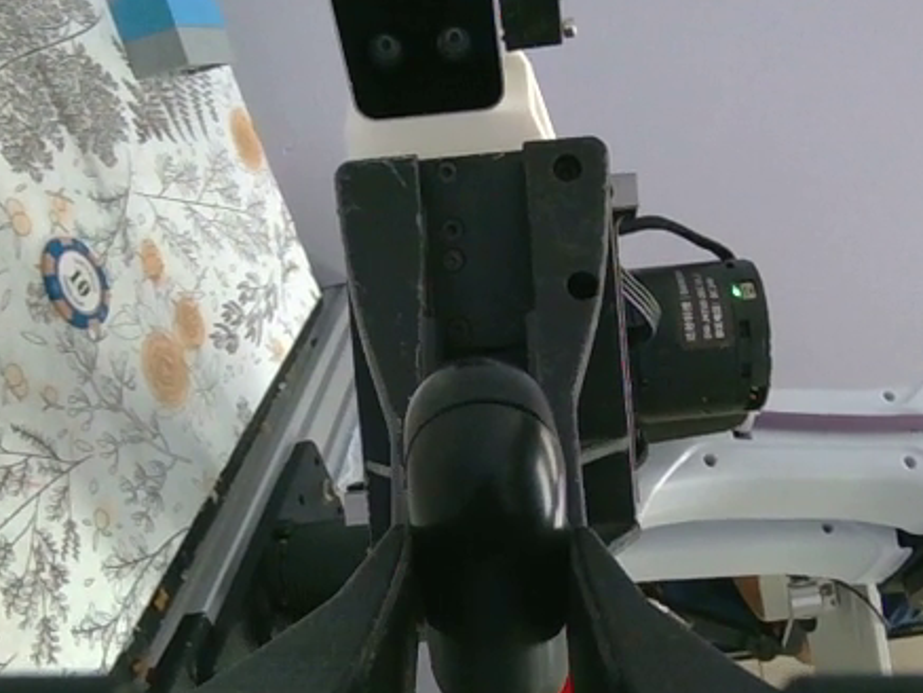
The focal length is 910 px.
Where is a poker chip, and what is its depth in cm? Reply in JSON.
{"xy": [74, 279], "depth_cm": 38.7}
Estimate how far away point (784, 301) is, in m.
0.739
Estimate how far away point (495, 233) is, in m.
0.233
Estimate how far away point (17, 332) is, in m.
0.349
